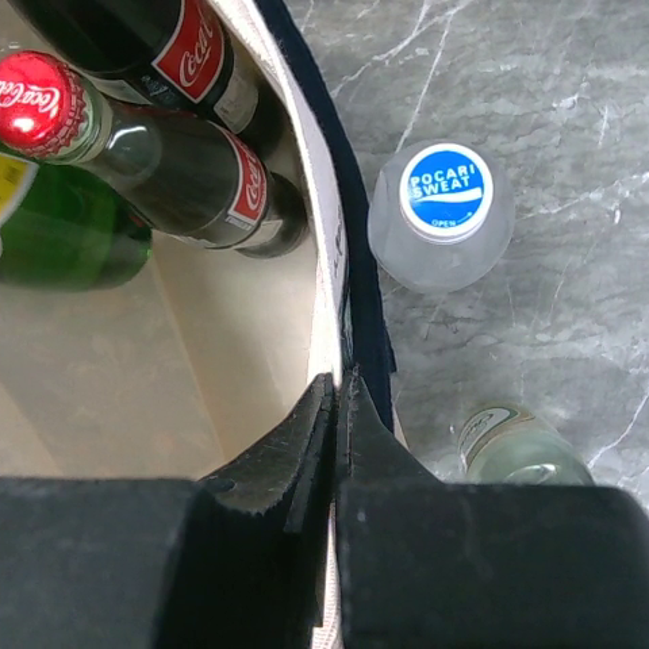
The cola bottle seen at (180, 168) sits 11.4 centimeters from the gripper's fingertips.
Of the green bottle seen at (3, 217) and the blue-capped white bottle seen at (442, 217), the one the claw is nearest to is the blue-capped white bottle.
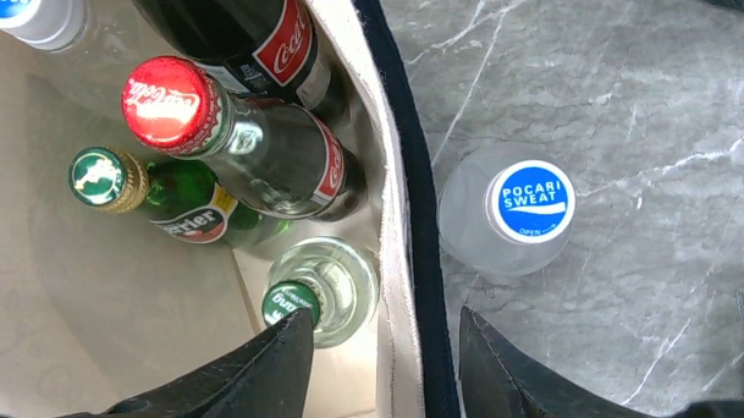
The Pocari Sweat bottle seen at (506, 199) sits 6.2 centimeters from the gripper's fingertips.
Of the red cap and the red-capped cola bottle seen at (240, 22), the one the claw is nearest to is the red cap.
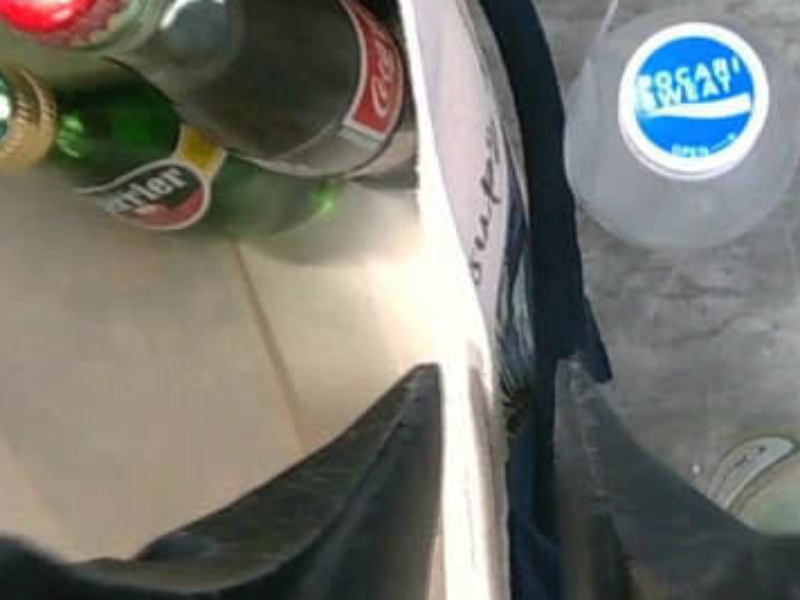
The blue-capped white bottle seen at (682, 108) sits 6.9 centimeters from the gripper's fingertips.
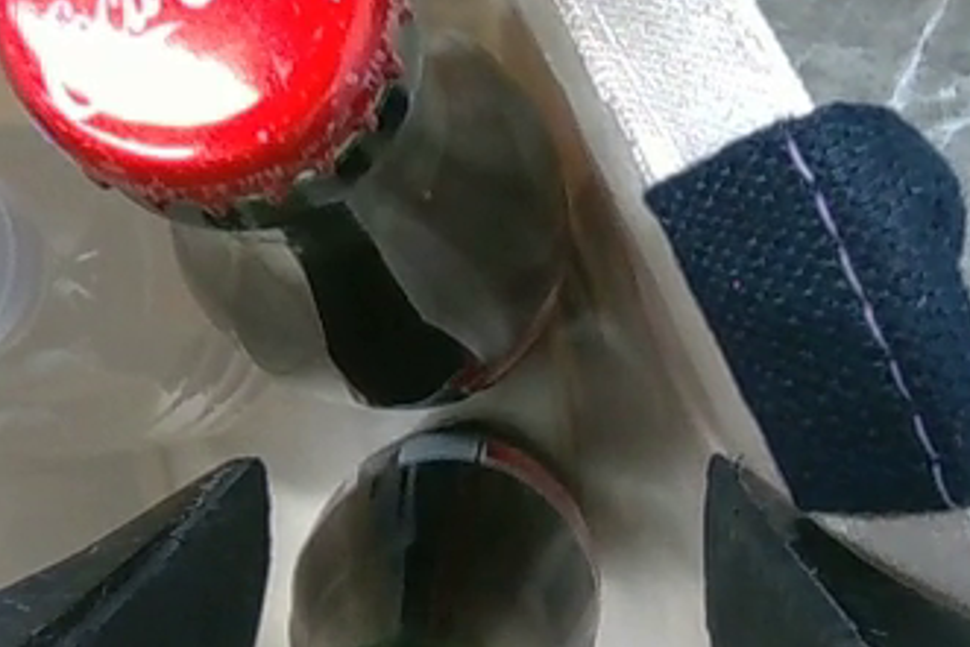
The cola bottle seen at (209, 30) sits 8.7 centimeters from the gripper's fingertips.
